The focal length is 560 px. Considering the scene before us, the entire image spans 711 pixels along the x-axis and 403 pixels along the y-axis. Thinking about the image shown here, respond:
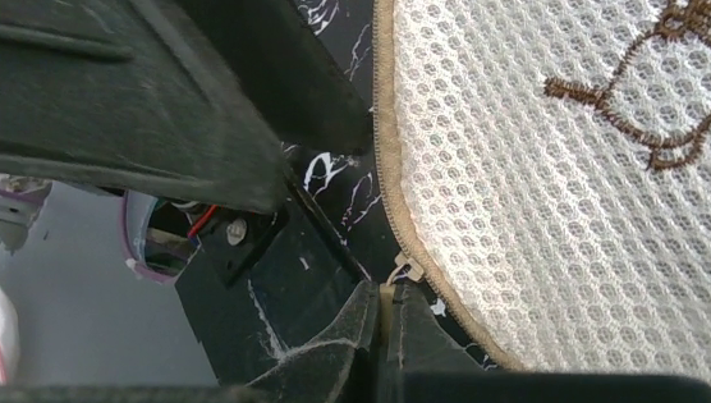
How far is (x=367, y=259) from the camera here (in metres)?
0.318

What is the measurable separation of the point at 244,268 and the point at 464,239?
0.892 feet

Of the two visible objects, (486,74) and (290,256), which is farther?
(290,256)

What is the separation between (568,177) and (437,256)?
0.038 m

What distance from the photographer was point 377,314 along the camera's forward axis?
119mm

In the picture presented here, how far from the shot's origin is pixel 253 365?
1.158 ft

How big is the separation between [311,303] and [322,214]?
5.7cm

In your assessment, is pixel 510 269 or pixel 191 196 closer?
pixel 191 196

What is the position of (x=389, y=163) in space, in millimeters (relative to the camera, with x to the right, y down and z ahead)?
(9, -10, 150)

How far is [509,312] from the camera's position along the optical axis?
0.427ft

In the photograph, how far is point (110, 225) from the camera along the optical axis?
21.62 inches

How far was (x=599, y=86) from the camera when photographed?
0.411 ft

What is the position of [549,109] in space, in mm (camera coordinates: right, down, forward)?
(48, -23, 133)

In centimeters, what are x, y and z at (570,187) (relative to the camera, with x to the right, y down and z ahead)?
(5.2, -0.3, 13.0)

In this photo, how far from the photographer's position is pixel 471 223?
14.1 cm

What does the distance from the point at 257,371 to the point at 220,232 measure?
11.5cm

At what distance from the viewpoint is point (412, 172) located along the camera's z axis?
148mm

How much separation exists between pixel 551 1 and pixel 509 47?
0.047 feet

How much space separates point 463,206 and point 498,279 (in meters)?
0.021

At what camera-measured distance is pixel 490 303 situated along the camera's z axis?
13.3cm

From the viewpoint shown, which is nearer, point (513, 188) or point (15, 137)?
point (15, 137)

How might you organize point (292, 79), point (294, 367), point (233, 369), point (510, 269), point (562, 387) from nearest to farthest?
point (562, 387) → point (294, 367) → point (510, 269) → point (292, 79) → point (233, 369)

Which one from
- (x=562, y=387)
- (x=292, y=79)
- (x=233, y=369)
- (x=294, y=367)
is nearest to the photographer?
(x=562, y=387)
